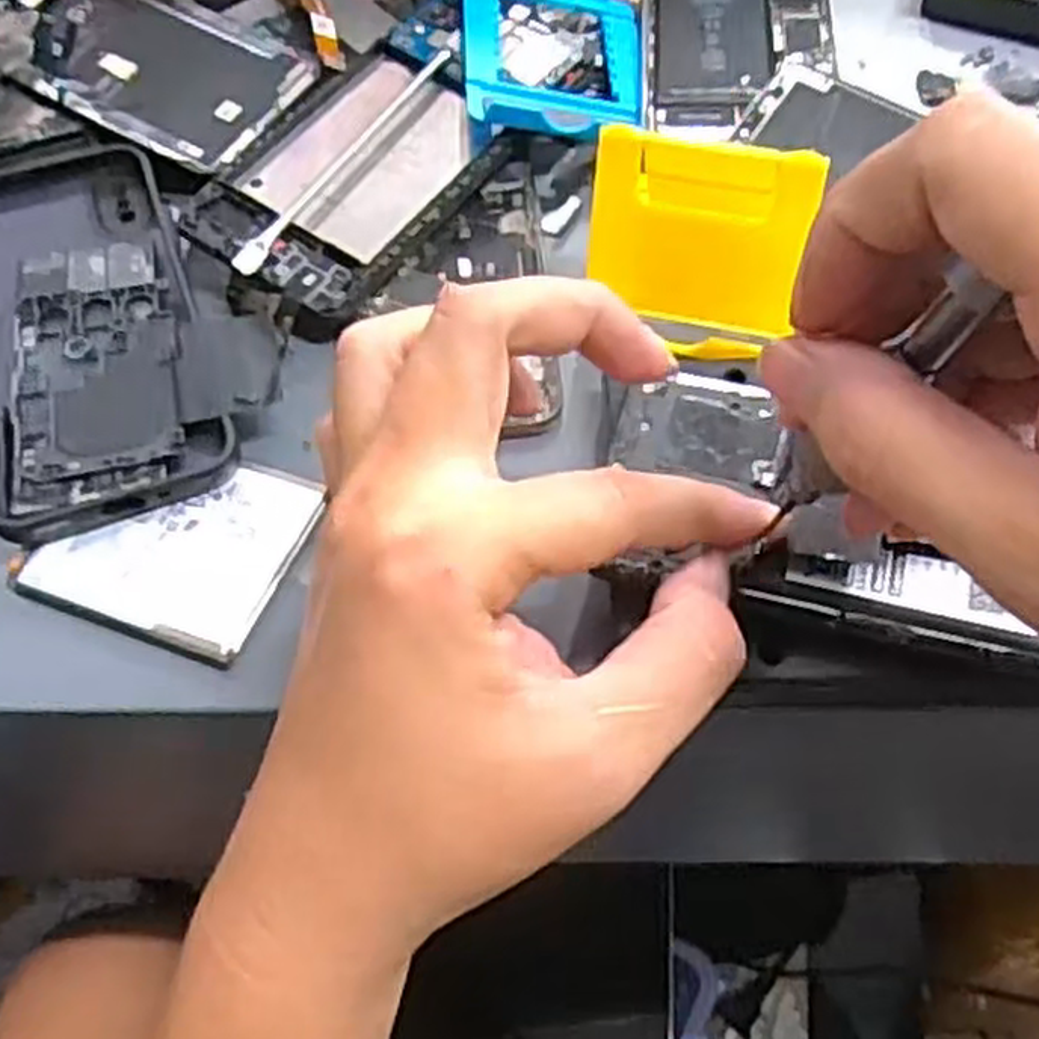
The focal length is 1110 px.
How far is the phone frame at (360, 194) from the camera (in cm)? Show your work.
Opposite edges: (447, 85), (241, 291)
Actual size: about 10.4 cm
Apparent size = sqrt((447 - 241)^2 + (291 - 85)^2) = 291 px
Distance from the camera = focal length * actual size / apparent size = 1110 * 10.4 / 291 = 39.7 cm
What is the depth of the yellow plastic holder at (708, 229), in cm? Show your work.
Opposite edges: (589, 215), (816, 215)
Actual size: about 7.4 cm
Apparent size = 816 - 589 = 227 px
Distance from the camera = focal length * actual size / apparent size = 1110 * 7.4 / 227 = 36.2 cm
